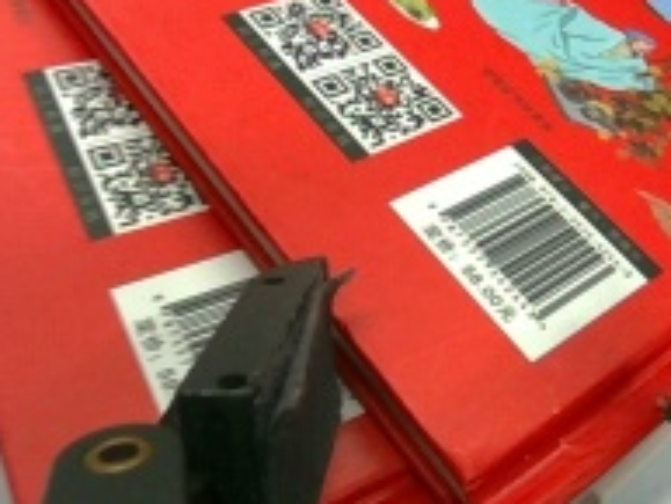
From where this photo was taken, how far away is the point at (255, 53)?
5.2 in
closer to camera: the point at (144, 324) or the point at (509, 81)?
the point at (144, 324)
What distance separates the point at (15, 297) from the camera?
4.0 in
